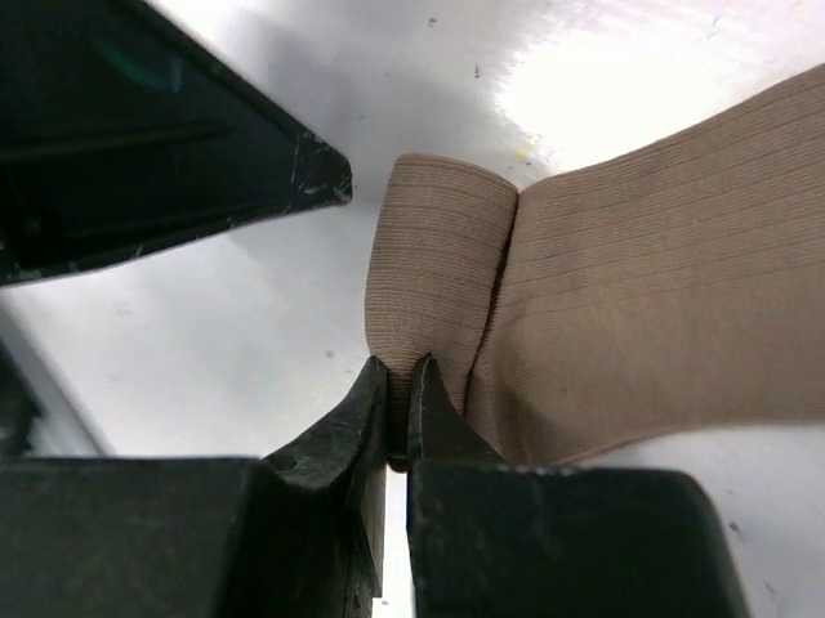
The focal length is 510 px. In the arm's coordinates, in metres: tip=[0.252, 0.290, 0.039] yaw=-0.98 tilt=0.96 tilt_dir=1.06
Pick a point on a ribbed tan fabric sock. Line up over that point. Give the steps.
Ribbed tan fabric sock: pixel (658, 308)
Spot straight below the gripper: (450, 357)
Gap right in the image ≈ 0.065 m
Gap up in the image ≈ 0.019 m
Image right, in the arm's axes = (cos(yaw), sin(yaw)) = (cos(-0.98), sin(-0.98)) = (0.557, -0.830)
Image up, in the arm's axes = (-sin(yaw), cos(yaw)) = (0.830, 0.557)
Move = gap right × image right + gap up × image up = 0.065 × (0.557, -0.830) + 0.019 × (0.830, 0.557) = (0.052, -0.043) m
New position = tip + move = (0.252, 0.290) + (0.052, -0.043) = (0.304, 0.247) m
Distance to move = √(0.052² + (-0.043)²) = 0.067 m
Lined up already (within 0.02 m)? 0.067 ≥ 0.02, so no
